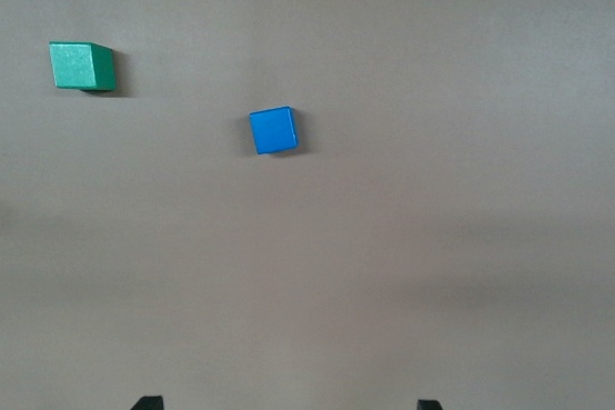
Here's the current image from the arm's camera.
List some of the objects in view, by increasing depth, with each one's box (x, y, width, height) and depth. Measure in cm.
- green cube: [50, 41, 67, 50]; 49.2 cm
- blue cube: [250, 107, 49, 47]; 51.7 cm

